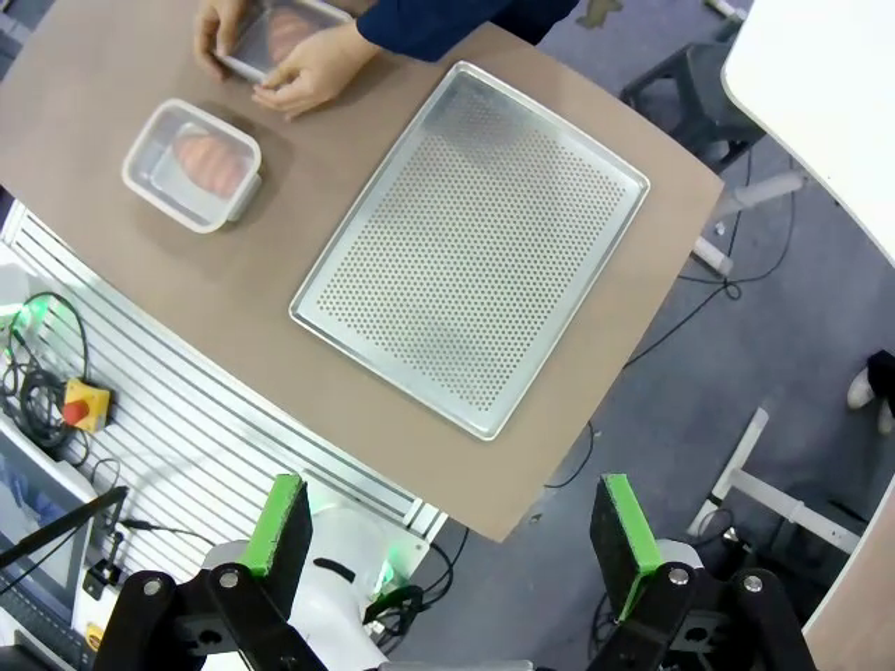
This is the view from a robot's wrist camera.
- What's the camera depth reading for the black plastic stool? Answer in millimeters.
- Approximately 1106 millimeters.
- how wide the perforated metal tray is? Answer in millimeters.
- Approximately 309 millimeters.
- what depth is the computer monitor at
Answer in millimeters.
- 706 millimeters or so.
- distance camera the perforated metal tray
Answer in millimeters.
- Its depth is about 625 millimeters.
